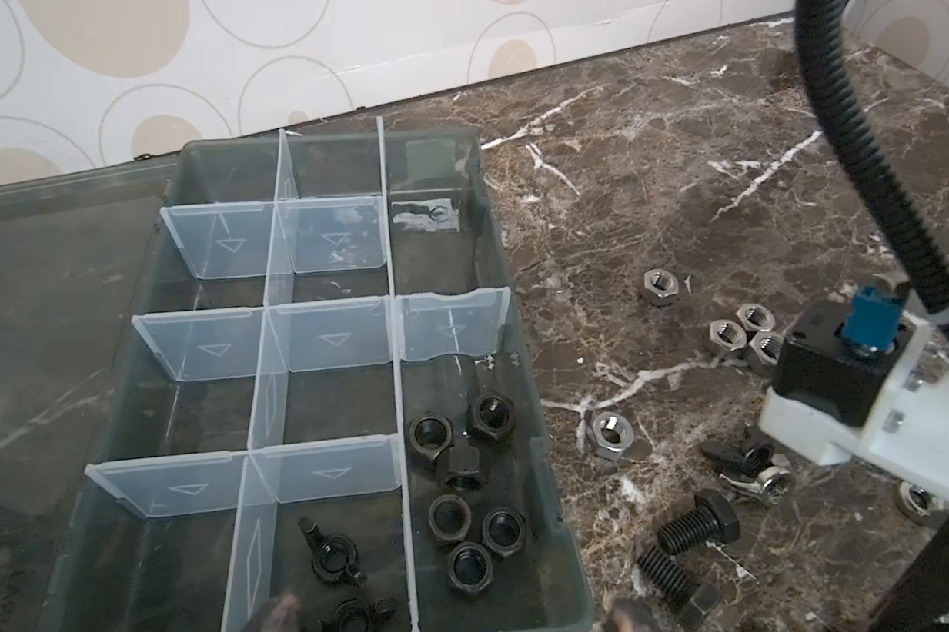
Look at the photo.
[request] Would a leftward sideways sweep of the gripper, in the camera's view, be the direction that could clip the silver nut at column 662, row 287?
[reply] no
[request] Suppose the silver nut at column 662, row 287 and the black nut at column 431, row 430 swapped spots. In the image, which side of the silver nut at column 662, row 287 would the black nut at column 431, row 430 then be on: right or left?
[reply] right
